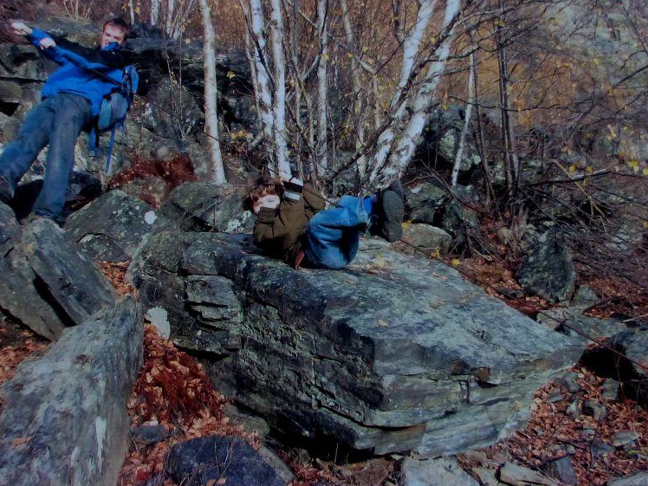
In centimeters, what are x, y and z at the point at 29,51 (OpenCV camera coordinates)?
(-647, -420, 1048)

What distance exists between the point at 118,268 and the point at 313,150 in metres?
3.29

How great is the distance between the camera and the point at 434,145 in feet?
42.2

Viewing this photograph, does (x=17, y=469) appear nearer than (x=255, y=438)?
Yes

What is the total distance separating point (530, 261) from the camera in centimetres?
923

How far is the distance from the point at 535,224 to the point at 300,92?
6.18 metres

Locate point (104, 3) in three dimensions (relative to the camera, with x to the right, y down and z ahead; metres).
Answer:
(-7.16, -7.80, 15.57)

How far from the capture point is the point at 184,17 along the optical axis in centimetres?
1508

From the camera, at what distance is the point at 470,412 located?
15.3ft

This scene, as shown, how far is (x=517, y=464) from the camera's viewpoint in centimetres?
518

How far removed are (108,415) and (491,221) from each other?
367 inches

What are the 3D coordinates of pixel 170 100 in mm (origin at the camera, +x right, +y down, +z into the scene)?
(-4176, -3860, 13012)

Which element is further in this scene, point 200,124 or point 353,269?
point 200,124

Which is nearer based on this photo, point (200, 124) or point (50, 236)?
point (50, 236)

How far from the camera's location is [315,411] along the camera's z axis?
13.9 ft

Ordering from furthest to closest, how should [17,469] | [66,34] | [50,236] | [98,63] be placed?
[66,34], [98,63], [50,236], [17,469]

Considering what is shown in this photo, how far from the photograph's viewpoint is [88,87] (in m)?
5.35

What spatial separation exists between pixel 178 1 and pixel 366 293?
15.2m

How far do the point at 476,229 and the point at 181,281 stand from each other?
6977 millimetres

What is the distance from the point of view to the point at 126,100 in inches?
225

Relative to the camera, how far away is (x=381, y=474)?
437cm

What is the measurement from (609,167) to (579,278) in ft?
8.13

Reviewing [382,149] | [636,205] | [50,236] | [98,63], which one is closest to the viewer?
[50,236]
